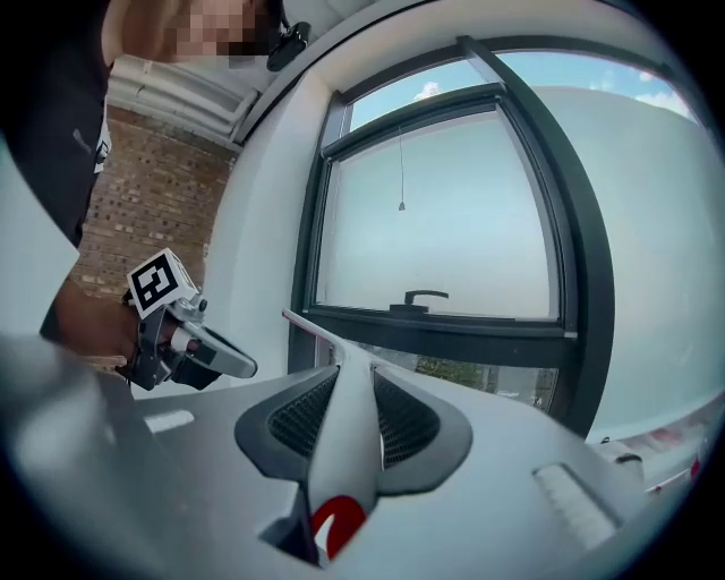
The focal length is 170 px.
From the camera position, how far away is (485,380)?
382 millimetres

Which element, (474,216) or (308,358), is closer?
(474,216)

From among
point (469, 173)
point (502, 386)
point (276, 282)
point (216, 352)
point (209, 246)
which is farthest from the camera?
point (209, 246)

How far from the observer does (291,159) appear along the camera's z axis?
0.676 metres

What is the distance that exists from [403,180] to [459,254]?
348mm

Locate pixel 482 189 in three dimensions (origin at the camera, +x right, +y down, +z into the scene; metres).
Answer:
(0.366, -0.286, 0.413)

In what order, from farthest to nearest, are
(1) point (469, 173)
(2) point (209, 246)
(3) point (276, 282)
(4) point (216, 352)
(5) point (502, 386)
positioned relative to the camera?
(2) point (209, 246) > (3) point (276, 282) > (1) point (469, 173) > (5) point (502, 386) > (4) point (216, 352)

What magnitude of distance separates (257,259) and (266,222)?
157 millimetres

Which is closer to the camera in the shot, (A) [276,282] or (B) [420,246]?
(B) [420,246]

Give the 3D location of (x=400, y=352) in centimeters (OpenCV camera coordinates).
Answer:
(13.1, 22.2, 52.7)

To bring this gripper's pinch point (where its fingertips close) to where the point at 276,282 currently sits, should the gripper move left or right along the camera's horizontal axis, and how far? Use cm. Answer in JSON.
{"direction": "left", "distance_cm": 33.2}

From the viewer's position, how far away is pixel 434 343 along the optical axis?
1.305 ft

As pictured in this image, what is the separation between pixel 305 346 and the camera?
72.0 centimetres

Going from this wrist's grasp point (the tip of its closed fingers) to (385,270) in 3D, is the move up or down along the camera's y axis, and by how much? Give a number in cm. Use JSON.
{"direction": "up", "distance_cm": 10.3}

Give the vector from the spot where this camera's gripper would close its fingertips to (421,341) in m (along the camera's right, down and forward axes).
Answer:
(0.167, 0.094, 0.310)

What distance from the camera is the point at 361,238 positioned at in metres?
0.658

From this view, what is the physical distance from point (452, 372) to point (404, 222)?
1.636 feet

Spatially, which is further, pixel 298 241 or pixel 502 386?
pixel 298 241

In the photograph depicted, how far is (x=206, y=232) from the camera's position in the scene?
1.294m

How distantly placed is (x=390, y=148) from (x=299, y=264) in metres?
0.636

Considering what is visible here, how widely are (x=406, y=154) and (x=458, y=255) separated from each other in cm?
46.1

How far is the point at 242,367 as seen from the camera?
18.5 cm

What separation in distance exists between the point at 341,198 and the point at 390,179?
0.253 metres

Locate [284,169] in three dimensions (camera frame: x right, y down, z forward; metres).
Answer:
(-0.342, -0.525, 0.657)

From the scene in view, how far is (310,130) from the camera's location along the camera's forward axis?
0.742m

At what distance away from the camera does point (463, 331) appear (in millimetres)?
355

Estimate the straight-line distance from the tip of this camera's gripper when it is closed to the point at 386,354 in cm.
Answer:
49.6
